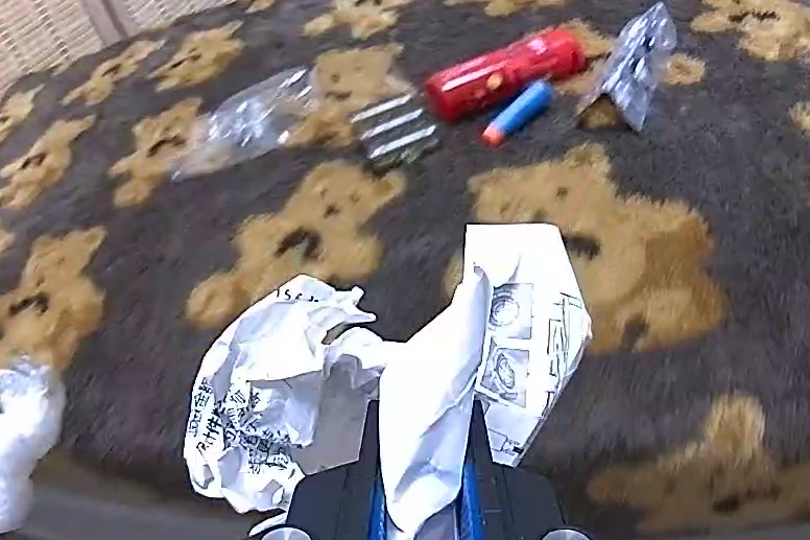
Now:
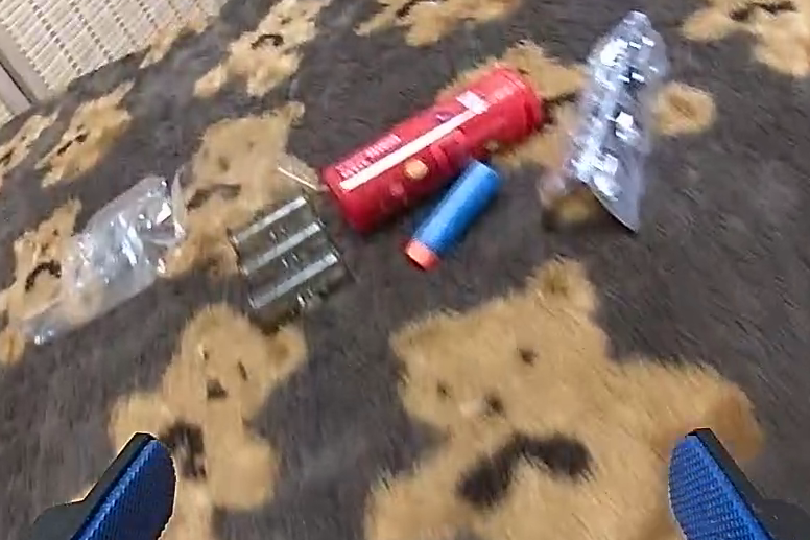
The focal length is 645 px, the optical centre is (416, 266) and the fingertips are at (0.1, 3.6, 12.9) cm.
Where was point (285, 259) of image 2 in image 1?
[395, 130]
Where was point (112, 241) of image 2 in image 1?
[242, 118]
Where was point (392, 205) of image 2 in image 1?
[475, 104]
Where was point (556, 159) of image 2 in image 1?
[590, 88]
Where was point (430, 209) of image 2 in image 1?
[499, 110]
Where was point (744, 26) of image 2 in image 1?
[737, 25]
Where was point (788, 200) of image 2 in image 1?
[746, 127]
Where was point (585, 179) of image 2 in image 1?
[608, 92]
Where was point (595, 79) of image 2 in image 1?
[623, 44]
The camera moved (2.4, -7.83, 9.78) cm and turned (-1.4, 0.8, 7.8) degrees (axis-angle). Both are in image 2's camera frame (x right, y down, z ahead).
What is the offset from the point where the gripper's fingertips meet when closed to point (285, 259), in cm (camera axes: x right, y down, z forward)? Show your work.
Same point in image 1: (395, 130)
Lens distortion: small
With the camera's turn undone = (395, 130) rotated by (1.4, -0.8, -7.8) degrees = (366, 118)
Parallax in y = 118 - 259 = -141 px
Pixels from centre = 118 - 266 = -148 px
Depth = (focal length * move down - pixels from centre * move ahead) / parallax = (645 * (-7.83) - (-148) * 9.78) / (-141) = (-5050.35 - (-1447.44)) / (-141) = -3602.91 / (-141) = 25.6 cm
Right of the camera = (x - centre x) * depth / focal length = (285 - 416) * 25.6 / 645 = -5.2 cm
Down from the camera = (y - centre y) * depth / focal length = (259 - 266) * 25.6 / 645 = -0.3 cm
Offset = (right, down, depth) - fingertips = (-5.2, -0.3, 25.6) - (0.1, 3.6, 12.9) = (-5.3, -3.9, 12.7) cm
Is that point where the fingertips would close? no
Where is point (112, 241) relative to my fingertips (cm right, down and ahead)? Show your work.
Same point in image 1: (242, 118)
Lens distortion: significant, but it mostly cancels in the depth
With the camera's turn undone = (242, 118) rotated by (1.4, -0.8, -7.8) degrees = (212, 127)
Parallax in y = 127 - 241 = -114 px
Pixels from centre = 127 - 266 = -139 px
Depth = (focal length * move down - pixels from centre * move ahead) / parallax = (645 * (-7.83) - (-139) * 9.78) / (-114) = (-5050.35 - (-1359.42)) / (-114) = -3690.93 / (-114) = 32.4 cm
Right of the camera: about -16.6 cm
Down from the camera: about -1.4 cm
Offset = (right, down, depth) - fingertips = (-16.6, -1.4, 32.4) - (0.1, 3.6, 12.9) = (-16.7, -5.0, 19.5) cm
Is that point where the fingertips would close? no
